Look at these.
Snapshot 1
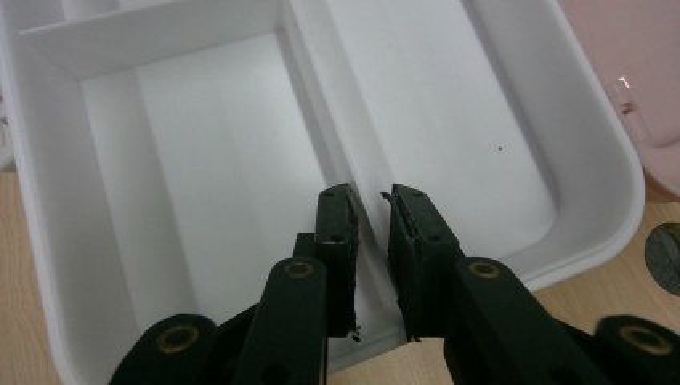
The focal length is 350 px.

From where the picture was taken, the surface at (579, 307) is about 22.2 cm away.
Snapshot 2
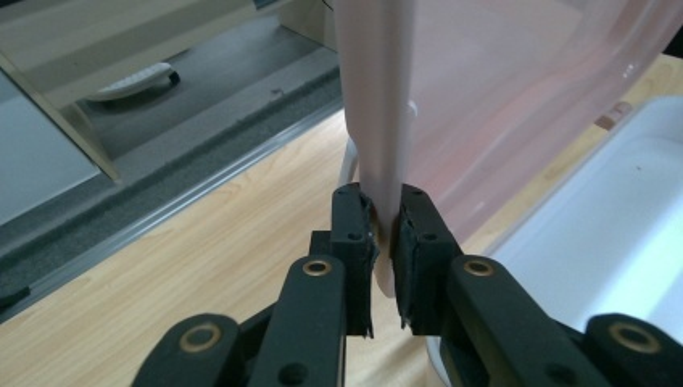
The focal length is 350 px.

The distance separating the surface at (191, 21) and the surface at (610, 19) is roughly 134.7 cm.
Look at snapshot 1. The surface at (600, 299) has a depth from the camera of 22.4 cm.
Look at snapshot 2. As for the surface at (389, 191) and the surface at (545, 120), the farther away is the surface at (545, 120).
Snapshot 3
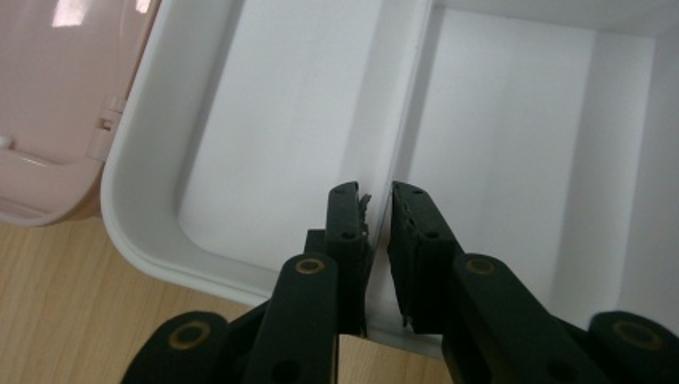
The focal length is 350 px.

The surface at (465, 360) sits 6.9 cm from the camera.
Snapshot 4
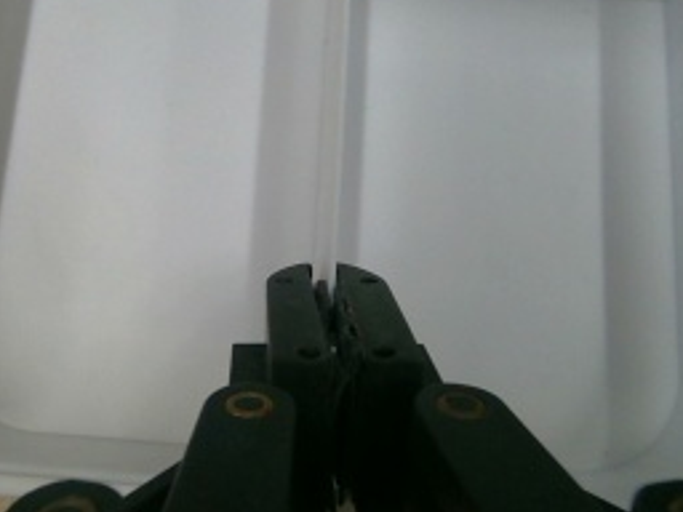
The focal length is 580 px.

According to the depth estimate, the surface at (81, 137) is 16.1 cm from the camera.
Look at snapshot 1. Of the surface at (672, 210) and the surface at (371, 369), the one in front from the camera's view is the surface at (371, 369).
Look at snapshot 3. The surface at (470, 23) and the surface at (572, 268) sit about 13.0 cm from each other.
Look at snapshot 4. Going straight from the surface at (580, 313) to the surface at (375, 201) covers 6.9 cm.
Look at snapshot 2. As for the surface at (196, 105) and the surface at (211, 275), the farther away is the surface at (196, 105).
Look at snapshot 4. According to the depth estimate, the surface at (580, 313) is 18.0 cm from the camera.
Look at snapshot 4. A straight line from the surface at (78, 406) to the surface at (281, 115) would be 10.1 cm long.
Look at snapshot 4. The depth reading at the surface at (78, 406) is 14.8 cm.
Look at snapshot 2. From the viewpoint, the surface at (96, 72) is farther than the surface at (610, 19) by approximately 96.0 cm.
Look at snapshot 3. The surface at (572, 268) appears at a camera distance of 15.1 cm.
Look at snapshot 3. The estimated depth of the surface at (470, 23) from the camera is 18.1 cm.
